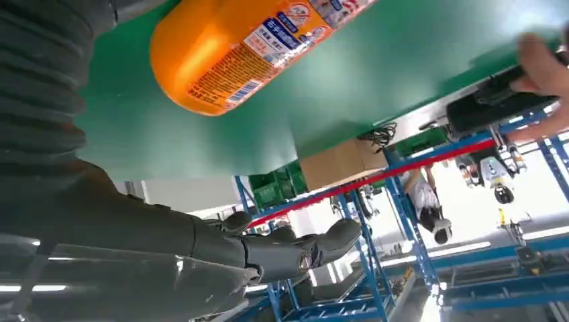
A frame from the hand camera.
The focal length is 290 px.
Operator: What distance separates the surface at <299, 202> from the camera?
Robot: 94 in
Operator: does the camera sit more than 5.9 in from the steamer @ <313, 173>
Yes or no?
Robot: not in the image
Operator: The surface at <208, 38> and the bottle @ <245, 51>: distance?
Robot: 1 in
Operator: Between the surface at <493, 119> and the surface at <217, 33>, which is further from where the shot was taken?
Robot: the surface at <493, 119>
